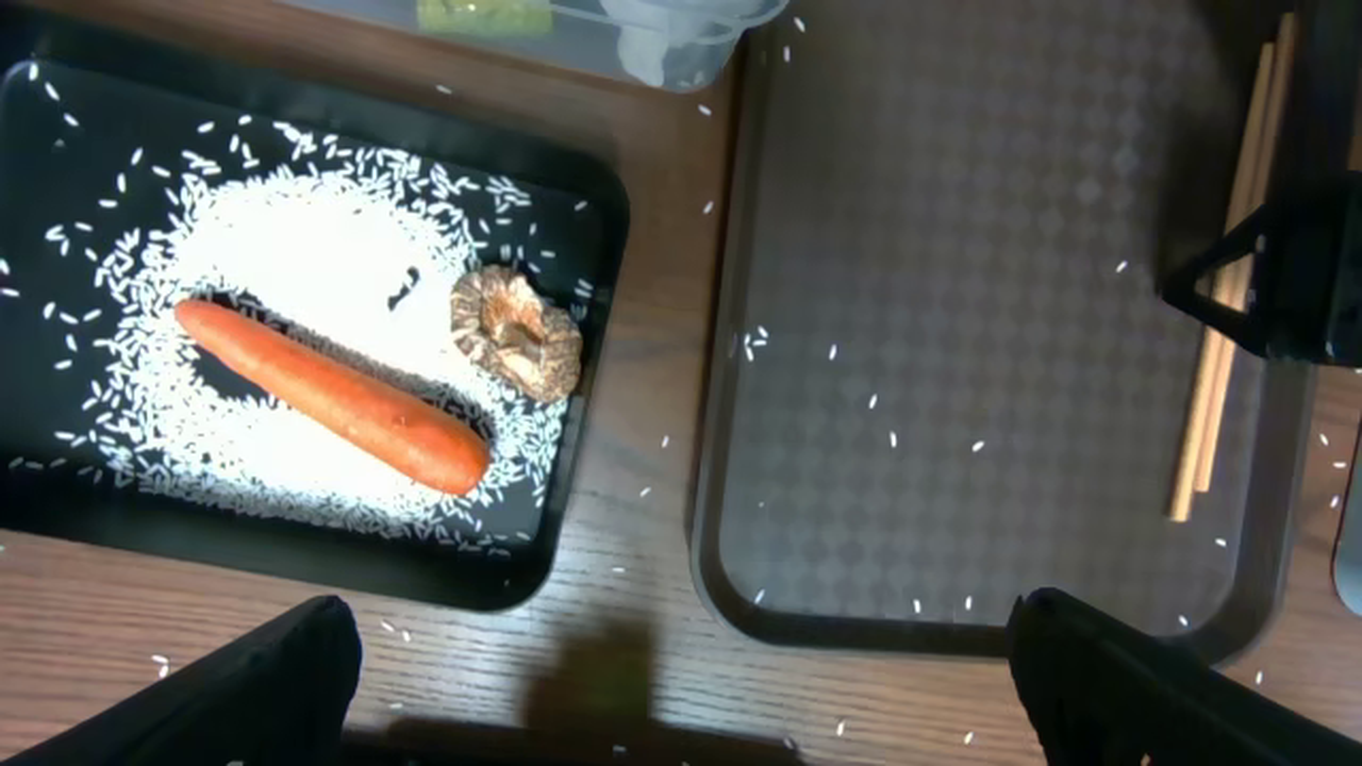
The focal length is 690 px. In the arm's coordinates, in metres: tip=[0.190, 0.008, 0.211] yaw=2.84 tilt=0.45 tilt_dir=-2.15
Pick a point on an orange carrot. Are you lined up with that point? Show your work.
Orange carrot: at (371, 413)
Where the gripper would land: (620, 444)
Error right in the picture ≈ -0.100 m
Error up in the picture ≈ 0.016 m
Picture right, in the arm's axes = (cos(yaw), sin(yaw)) = (cos(2.84), sin(2.84)) = (-0.955, 0.297)
Picture up, in the arm's axes = (-sin(yaw), cos(yaw)) = (-0.297, -0.955)
Move = error right × picture right + error up × picture up = -0.100 × (-0.955, 0.297) + 0.016 × (-0.297, -0.955) = (0.091, -0.045) m
Goal = tip + move = (0.190, 0.008) + (0.091, -0.045) = (0.281, -0.037) m
Distance to move = √(0.091² + (-0.045)²) = 0.102 m
Lined up (within 0.02 m)? 0.102 ≥ 0.02, so no
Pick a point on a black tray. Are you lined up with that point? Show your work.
Black tray: at (150, 88)
Where the gripper would land: (620, 444)
Error right in the picture ≈ -0.194 m
Error up in the picture ≈ 0.149 m
Picture right, in the arm's axes = (cos(yaw), sin(yaw)) = (cos(2.84), sin(2.84)) = (-0.955, 0.297)
Picture up, in the arm's axes = (-sin(yaw), cos(yaw)) = (-0.297, -0.955)
Move = error right × picture right + error up × picture up = -0.194 × (-0.955, 0.297) + 0.149 × (-0.297, -0.955) = (0.141, -0.200) m
Goal = tip + move = (0.190, 0.008) + (0.141, -0.200) = (0.331, -0.192) m
Distance to move = √(0.141² + (-0.200)²) = 0.245 m
Lined up (within 0.02 m)? 0.245 ≥ 0.02, so no
